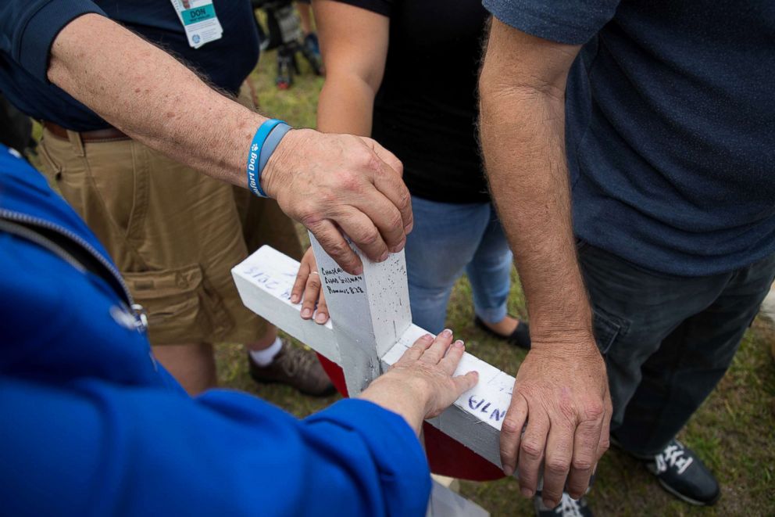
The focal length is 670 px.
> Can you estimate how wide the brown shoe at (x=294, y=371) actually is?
To fit around the brown shoe at (x=294, y=371), the fingers should spread 0.10 m.
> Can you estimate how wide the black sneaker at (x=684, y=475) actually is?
To fit around the black sneaker at (x=684, y=475), the fingers should spread 0.09 m.
